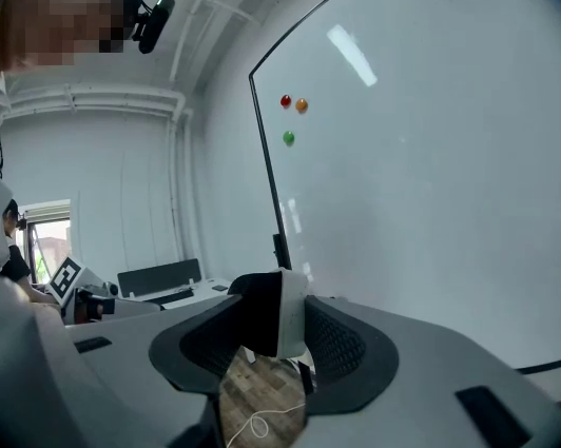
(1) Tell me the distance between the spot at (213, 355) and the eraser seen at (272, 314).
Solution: approx. 46 mm
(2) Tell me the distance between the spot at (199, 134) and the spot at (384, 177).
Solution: approx. 2229 mm
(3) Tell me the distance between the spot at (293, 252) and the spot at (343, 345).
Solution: approx. 331 mm
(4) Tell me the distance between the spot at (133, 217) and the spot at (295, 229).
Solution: approx. 1720 mm
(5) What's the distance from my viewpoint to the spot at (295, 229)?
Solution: approx. 378 mm
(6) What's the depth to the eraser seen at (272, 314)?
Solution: approx. 101 mm
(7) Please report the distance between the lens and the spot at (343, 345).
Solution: approx. 63 mm
